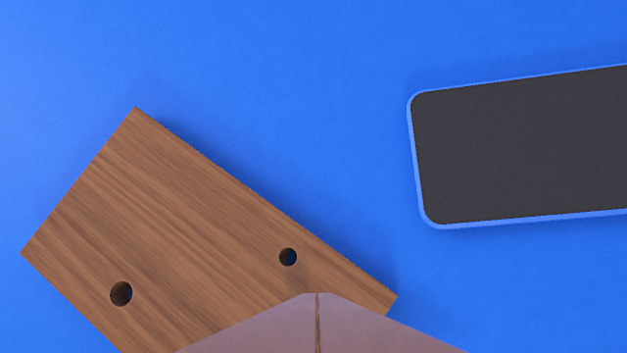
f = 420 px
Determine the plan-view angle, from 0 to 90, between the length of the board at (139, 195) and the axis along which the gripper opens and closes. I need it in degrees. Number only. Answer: 37
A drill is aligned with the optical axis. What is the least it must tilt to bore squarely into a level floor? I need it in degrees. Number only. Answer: 17
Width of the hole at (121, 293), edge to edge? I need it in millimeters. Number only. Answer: 13
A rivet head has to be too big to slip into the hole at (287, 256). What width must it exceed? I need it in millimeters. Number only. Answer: 9
